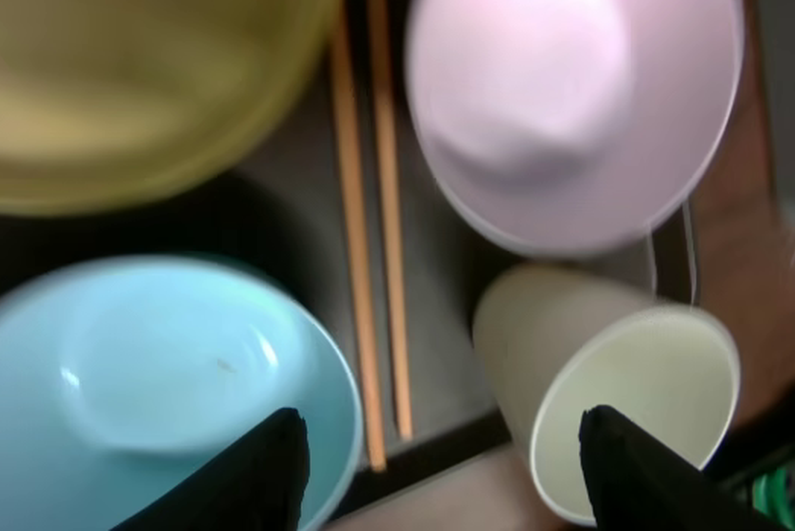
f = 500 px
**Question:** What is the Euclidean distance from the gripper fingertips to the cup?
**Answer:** Approx. 6.9 cm

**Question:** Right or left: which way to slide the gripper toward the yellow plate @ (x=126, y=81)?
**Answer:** Left

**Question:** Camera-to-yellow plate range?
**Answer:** Approx. 16.4 cm

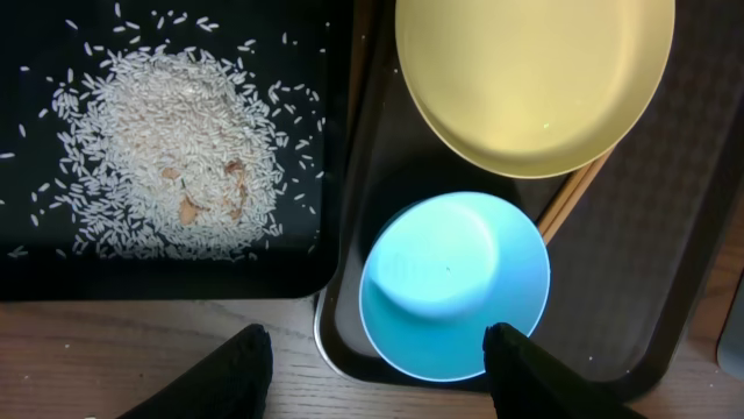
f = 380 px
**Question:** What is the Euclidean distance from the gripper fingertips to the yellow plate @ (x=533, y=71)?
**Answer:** Approx. 22.9 cm

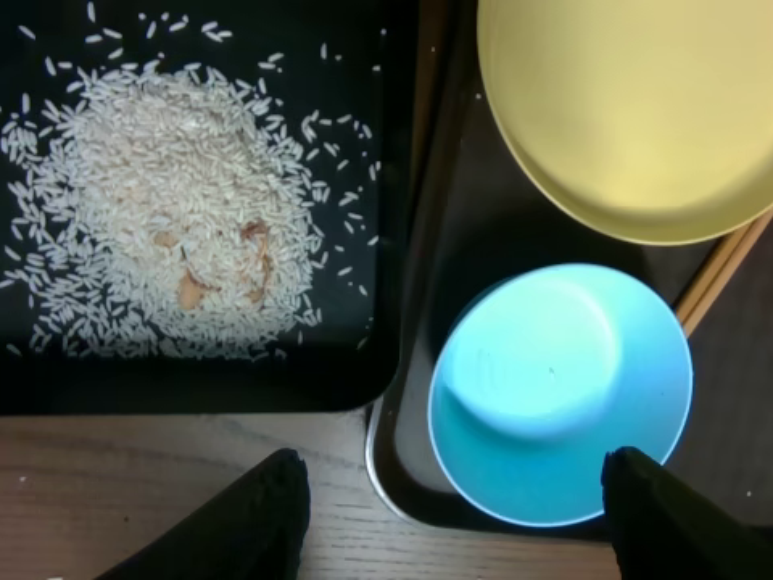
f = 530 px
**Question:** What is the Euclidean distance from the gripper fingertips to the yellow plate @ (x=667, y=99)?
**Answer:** Approx. 22.9 cm

